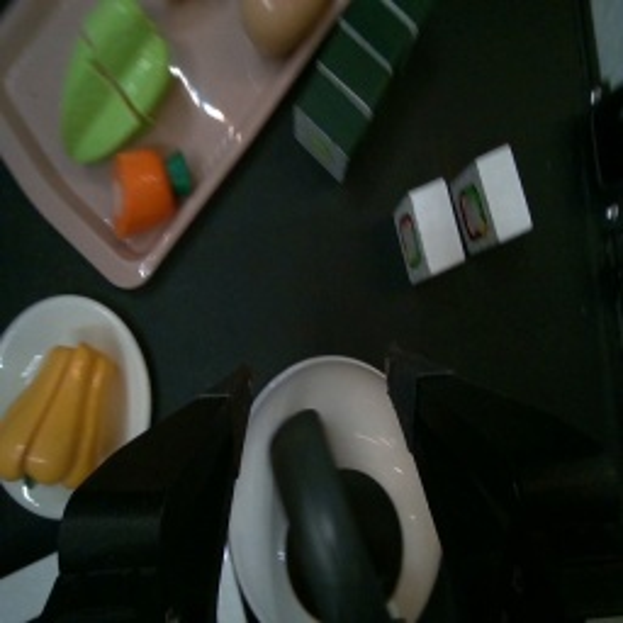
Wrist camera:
The actual distance between the table at x=522, y=341 and the point at x=344, y=122 is close to 154 millimetres.
The table at x=522, y=341 appears at a camera distance of 242 millimetres.
Along the camera's viewing axis, the point at x=371, y=480 is 229 millimetres out.
Between the point at x=176, y=40 and the point at x=492, y=159, the one more in the foreground is the point at x=492, y=159.
